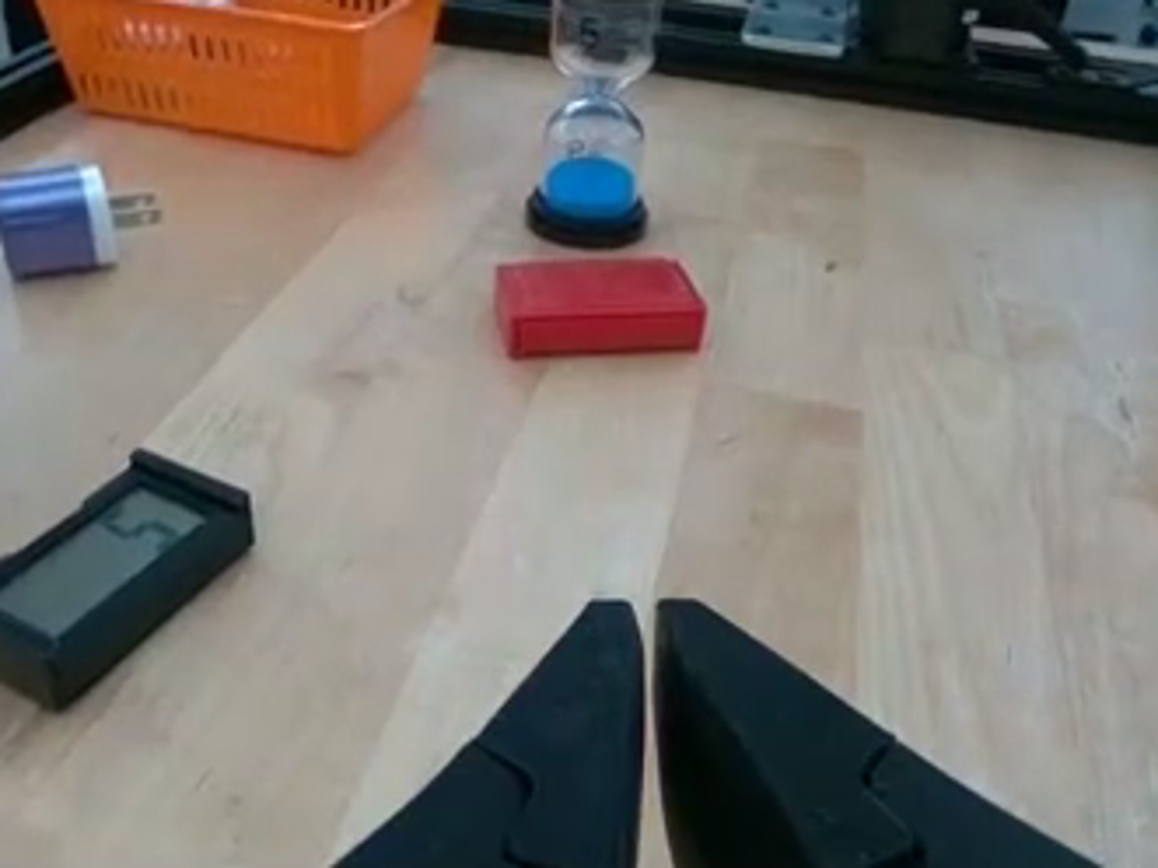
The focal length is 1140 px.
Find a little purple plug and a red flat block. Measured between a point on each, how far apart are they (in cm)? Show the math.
Little purple plug: at (54, 222), depth ~ 35.7 cm
Red flat block: at (599, 313), depth ~ 34.4 cm
Difference across the image ~ 17.4 cm
Depth difference = 35.7 - 34.4 = 1.3 cm
Distance = sqrt(difference across the image**2 + depth difference**2) = sqrt(17.4**2 + 1.3**2) = 17.4 cm
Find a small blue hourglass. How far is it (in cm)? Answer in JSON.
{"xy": [599, 96], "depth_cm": 39.7}
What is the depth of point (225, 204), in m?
0.422
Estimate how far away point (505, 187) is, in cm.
45.0
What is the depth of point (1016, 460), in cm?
32.1
